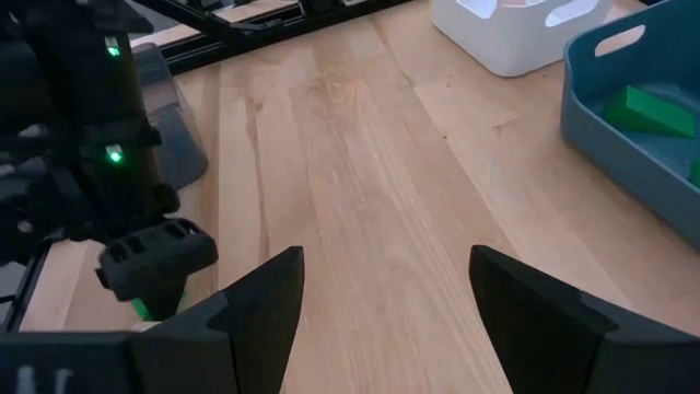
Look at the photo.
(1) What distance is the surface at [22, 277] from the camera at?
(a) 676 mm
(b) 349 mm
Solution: b
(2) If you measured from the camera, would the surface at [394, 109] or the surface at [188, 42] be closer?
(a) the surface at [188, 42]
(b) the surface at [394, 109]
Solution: b
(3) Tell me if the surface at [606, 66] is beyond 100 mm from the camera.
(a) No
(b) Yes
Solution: b
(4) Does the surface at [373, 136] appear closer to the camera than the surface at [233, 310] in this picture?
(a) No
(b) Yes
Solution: a
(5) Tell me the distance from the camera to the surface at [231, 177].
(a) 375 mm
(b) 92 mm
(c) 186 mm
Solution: a
